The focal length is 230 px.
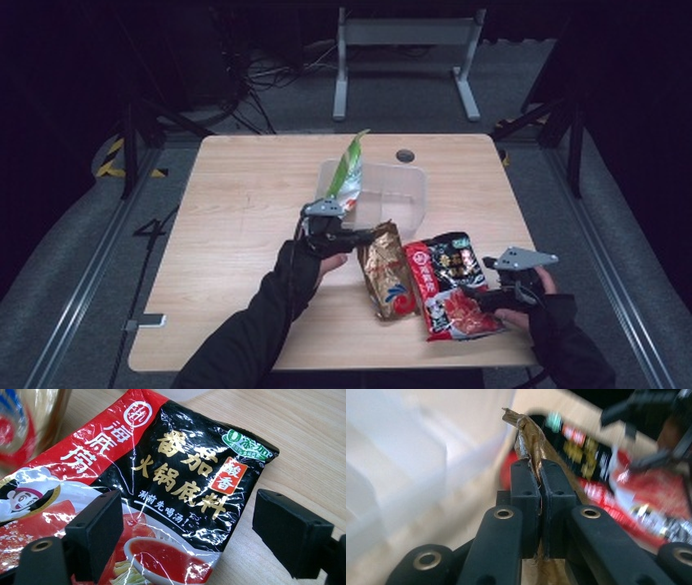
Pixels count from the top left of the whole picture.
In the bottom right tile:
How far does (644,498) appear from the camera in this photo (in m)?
0.244

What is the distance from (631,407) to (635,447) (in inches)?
4.04

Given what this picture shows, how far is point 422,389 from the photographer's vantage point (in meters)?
0.255

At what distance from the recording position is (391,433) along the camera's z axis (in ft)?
0.768

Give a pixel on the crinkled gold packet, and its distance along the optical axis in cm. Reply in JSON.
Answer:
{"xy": [531, 446], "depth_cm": 11.0}

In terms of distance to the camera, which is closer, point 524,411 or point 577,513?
point 577,513

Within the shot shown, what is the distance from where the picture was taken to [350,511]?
0.176m

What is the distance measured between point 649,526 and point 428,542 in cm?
20.4

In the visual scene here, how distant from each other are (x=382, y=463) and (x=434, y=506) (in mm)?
68

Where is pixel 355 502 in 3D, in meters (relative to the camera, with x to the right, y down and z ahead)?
(-0.132, 0.013, 0.181)

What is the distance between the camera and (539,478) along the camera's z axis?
9.9cm

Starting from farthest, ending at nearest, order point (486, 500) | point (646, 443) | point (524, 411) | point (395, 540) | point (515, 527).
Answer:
point (646, 443) → point (524, 411) → point (486, 500) → point (395, 540) → point (515, 527)

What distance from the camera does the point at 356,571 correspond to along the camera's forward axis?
0.149 meters

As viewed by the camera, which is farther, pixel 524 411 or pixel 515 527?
pixel 524 411

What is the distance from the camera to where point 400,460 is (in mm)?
218

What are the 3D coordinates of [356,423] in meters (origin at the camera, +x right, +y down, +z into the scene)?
(-0.163, -0.063, 0.225)

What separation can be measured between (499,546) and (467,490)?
0.540ft

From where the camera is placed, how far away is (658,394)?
275 mm
